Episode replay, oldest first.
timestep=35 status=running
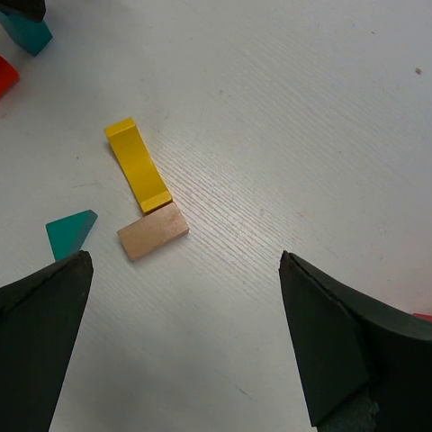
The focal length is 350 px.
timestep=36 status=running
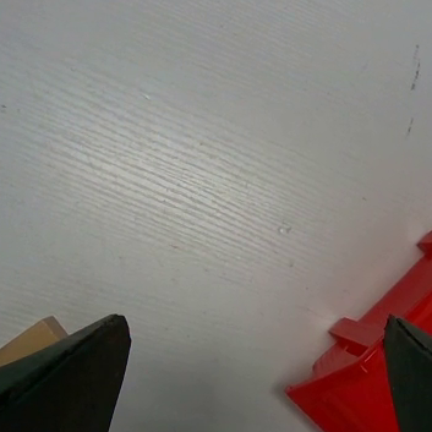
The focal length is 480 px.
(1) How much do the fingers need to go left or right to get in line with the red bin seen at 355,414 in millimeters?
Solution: 54mm right.
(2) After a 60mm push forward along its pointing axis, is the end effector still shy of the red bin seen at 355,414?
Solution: No.
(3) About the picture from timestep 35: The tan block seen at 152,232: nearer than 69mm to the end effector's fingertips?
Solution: No.
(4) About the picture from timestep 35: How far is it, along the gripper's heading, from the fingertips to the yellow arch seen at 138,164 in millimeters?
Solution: Approx. 132mm.
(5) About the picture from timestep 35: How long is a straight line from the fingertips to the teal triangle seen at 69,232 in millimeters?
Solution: Approx. 146mm.
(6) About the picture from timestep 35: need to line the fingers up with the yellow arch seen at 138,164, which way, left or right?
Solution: Left.
